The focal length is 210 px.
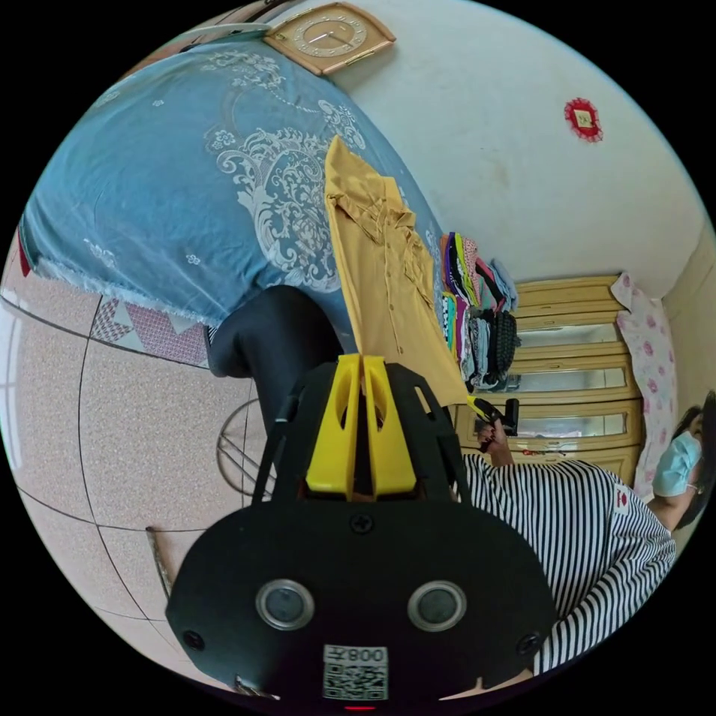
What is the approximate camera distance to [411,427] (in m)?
0.079

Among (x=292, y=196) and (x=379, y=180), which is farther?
(x=379, y=180)

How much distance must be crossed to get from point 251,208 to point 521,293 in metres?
2.037

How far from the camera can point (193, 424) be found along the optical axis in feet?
1.830

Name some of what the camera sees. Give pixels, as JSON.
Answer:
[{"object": "pale wall", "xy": [524, 170]}, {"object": "floor tiles", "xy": [103, 418]}]

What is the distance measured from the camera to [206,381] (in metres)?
0.610

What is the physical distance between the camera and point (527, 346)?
1389 millimetres

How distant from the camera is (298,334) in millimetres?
288

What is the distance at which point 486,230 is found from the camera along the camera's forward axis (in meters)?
1.100

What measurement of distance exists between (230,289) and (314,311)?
0.145 metres

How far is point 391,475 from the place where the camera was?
2.47 inches

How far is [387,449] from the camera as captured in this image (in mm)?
71

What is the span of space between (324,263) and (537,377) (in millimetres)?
1774

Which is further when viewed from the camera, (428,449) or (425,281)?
(425,281)

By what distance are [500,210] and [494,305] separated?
664mm

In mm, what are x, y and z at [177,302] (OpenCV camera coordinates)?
(-362, -113, 323)

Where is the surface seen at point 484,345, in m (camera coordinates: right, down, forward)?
(0.759, -0.079, 1.133)

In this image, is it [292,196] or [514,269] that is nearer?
[292,196]
